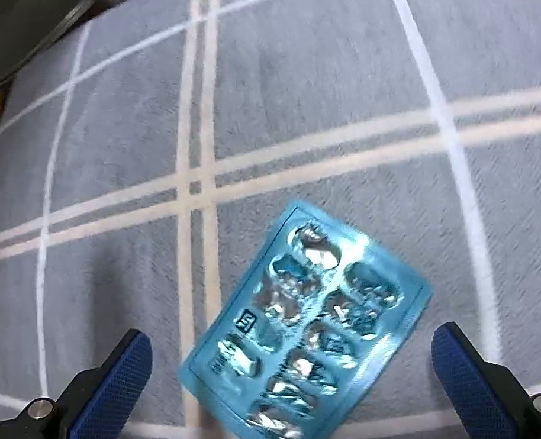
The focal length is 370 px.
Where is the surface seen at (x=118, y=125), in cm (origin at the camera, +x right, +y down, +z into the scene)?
(-9.8, -6.0, 21.5)

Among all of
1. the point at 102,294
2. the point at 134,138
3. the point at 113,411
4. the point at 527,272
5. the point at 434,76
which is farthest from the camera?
the point at 134,138

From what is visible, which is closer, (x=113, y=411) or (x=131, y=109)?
(x=113, y=411)

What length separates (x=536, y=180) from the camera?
12.5cm

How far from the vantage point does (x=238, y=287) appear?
15.1 cm

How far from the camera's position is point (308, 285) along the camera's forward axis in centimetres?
14.0

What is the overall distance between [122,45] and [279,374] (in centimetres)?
25.0

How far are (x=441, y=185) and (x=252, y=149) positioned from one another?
0.090 meters

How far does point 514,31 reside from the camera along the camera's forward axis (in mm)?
143

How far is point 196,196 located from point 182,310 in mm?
57

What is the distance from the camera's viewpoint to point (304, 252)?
14.4 centimetres

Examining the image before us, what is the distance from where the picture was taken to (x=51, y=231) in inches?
8.36

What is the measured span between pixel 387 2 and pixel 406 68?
52 millimetres

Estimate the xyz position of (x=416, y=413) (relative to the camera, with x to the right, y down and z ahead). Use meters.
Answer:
(0.056, 0.075, 0.119)

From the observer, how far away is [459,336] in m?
0.097

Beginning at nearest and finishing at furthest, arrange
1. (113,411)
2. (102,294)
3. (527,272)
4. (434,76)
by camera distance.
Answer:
(113,411) → (527,272) → (434,76) → (102,294)

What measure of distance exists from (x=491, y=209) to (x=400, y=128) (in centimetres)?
5.4

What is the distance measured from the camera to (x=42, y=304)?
200 mm

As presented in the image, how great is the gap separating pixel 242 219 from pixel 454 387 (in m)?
0.114

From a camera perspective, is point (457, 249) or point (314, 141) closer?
point (457, 249)

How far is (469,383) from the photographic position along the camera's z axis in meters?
0.081

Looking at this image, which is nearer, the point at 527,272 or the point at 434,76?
the point at 527,272

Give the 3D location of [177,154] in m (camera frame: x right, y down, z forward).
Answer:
(-0.050, -0.035, 0.192)
